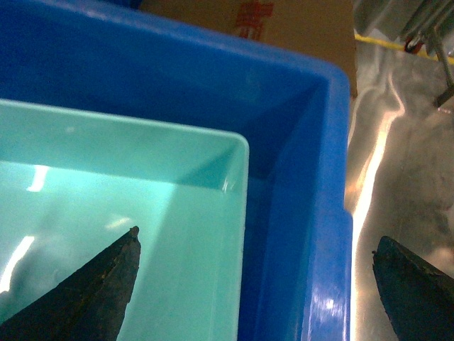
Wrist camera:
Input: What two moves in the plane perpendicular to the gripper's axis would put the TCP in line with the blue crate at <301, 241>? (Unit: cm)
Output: 3.0 to the right and 4.2 down
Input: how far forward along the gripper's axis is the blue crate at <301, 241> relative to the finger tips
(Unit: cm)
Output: 4.5
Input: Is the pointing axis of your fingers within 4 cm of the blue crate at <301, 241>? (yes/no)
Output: No.
